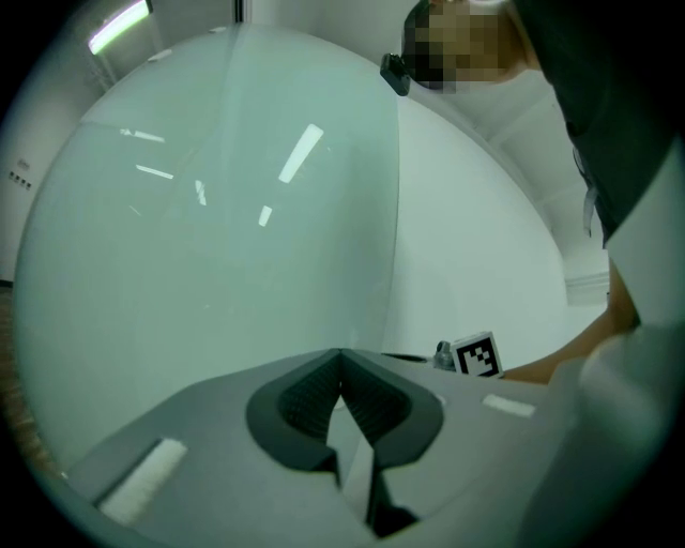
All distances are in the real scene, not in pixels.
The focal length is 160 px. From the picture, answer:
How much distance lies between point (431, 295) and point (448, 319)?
0.251ft

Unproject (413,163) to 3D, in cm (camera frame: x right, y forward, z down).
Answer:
(24.3, 46.1, -37.6)

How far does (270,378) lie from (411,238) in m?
0.42

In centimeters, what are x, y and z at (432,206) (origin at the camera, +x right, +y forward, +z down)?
(27.0, 42.4, -20.1)

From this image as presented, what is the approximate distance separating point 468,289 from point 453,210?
252mm

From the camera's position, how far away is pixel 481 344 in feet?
0.59

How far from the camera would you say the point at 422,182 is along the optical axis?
0.44 meters

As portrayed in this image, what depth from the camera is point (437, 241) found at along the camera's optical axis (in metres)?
0.40

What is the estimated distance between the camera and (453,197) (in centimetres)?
45.1

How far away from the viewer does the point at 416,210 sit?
0.42 m

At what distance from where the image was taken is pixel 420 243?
1.295ft

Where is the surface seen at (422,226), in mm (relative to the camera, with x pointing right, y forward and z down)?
(218, 405, -128)

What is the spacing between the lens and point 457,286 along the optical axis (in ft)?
1.22

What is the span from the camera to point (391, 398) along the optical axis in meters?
0.06

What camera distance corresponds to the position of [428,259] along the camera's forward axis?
0.38 meters
